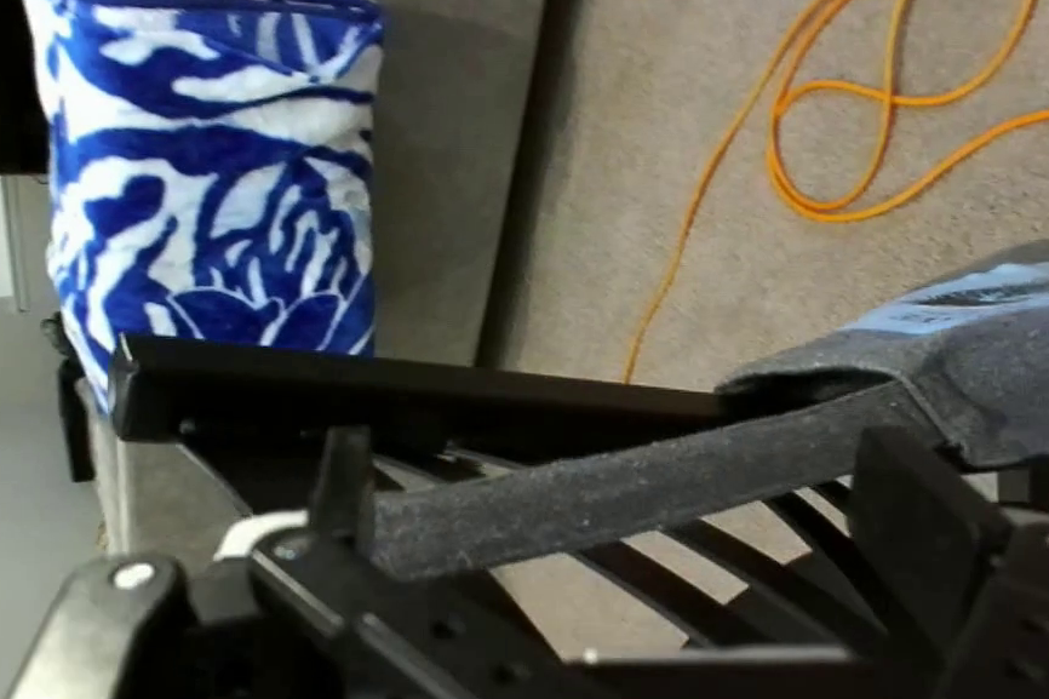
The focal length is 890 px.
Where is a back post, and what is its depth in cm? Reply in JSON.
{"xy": [399, 394], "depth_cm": 28.8}
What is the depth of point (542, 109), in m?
1.615
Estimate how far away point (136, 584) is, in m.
0.104
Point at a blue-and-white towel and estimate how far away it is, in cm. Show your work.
Position in the image: (216, 170)
Edges: (49, 177), (370, 146)
Apparent span = √((370 − 49)² + (177 − 146)²) = 322 px
Actual span ≈ 43.5 cm
Depth = focal length × actual span ÷ apparent span = 890 × 43.5 ÷ 322 = 120.2 cm
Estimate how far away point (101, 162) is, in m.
1.102
